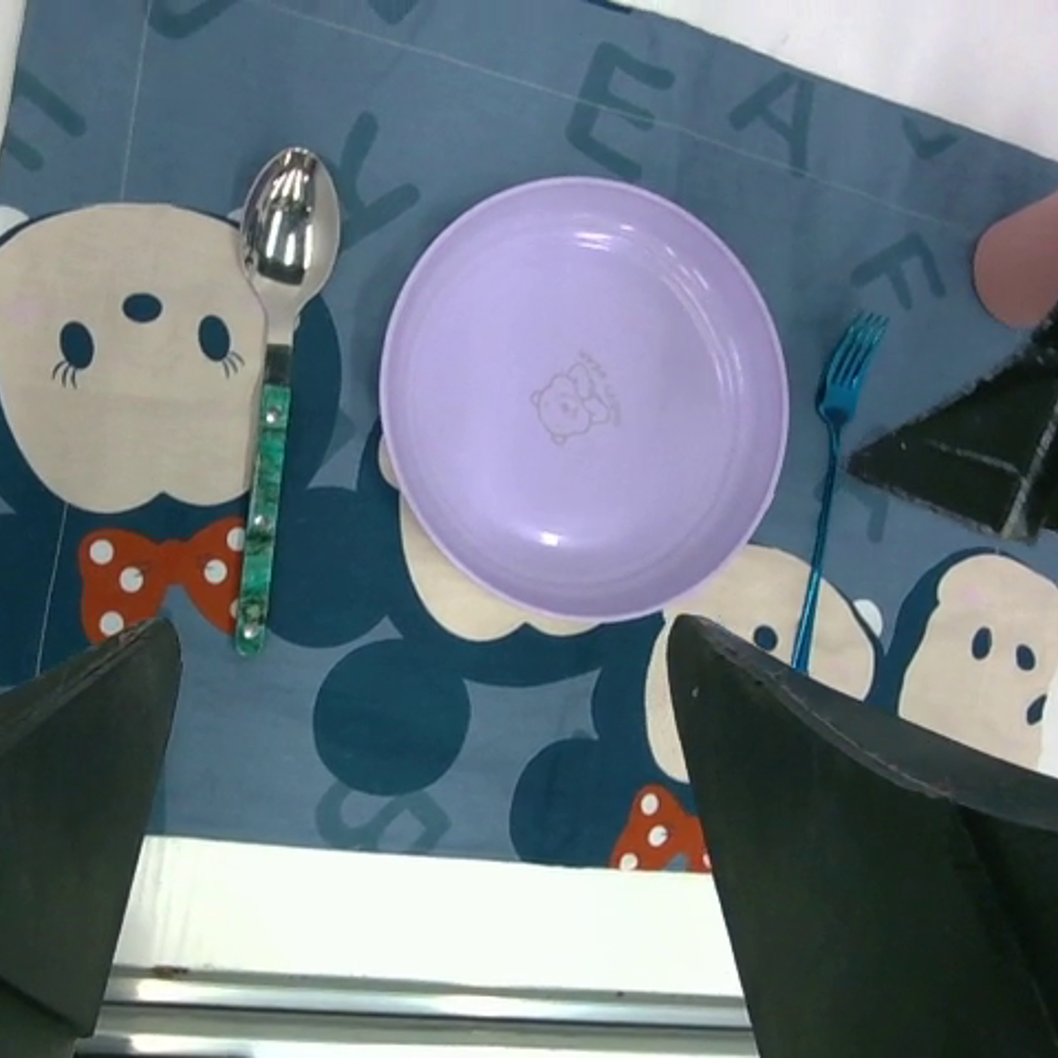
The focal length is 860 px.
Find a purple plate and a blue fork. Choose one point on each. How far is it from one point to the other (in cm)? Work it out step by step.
Purple plate: pixel (583, 397), depth ≈ 40.7 cm
Blue fork: pixel (840, 395), depth ≈ 44.1 cm
Difference across the image ≈ 14.0 cm
Depth difference = 44.1 - 40.7 = 3.4 cm
Total distance = √(difference across the image² + depth difference²) = √(14.0² + 3.4²) = 14.4 cm
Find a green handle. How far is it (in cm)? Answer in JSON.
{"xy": [270, 375], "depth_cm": 36.8}
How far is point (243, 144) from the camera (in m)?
0.370
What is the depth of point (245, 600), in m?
0.367
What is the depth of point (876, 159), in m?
0.454
